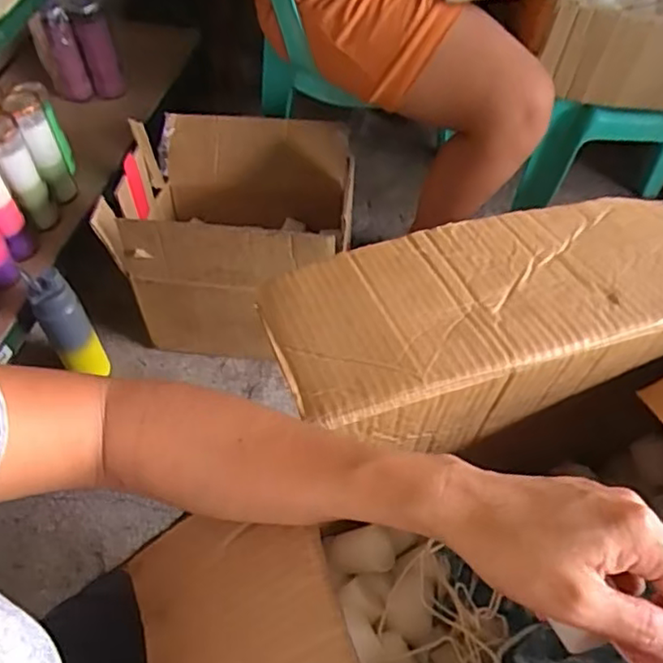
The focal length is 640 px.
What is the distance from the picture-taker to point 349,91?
1.14m

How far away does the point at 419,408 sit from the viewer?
1.390 feet

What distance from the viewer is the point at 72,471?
35.7cm

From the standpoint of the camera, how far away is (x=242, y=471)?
13.69 inches

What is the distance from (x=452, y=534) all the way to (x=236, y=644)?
15.4 centimetres

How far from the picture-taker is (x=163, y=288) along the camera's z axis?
115.0cm

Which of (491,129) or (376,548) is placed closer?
(376,548)

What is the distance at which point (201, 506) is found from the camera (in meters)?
0.37

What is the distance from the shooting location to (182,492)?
0.36 metres

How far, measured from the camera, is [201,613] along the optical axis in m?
0.39

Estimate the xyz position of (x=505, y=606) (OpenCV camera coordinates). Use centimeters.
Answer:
(13.8, 22.0, 51.3)

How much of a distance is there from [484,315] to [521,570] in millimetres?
212

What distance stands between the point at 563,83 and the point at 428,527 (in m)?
0.95

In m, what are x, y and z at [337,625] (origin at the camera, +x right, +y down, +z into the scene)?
(0.003, 0.154, 0.330)

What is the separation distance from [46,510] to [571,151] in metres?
1.10

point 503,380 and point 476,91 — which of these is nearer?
point 503,380

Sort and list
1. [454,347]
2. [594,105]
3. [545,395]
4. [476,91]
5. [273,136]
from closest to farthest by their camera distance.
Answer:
[454,347]
[545,395]
[476,91]
[594,105]
[273,136]

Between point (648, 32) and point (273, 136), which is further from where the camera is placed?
point (273, 136)

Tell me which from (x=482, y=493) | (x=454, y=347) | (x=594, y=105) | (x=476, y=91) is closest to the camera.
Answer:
(x=482, y=493)

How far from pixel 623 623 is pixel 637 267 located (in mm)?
298

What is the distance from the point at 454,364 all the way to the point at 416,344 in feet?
0.10

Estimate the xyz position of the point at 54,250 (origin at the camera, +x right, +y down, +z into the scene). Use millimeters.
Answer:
(-570, -166, 1298)

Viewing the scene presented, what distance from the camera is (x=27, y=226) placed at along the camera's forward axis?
1255 mm
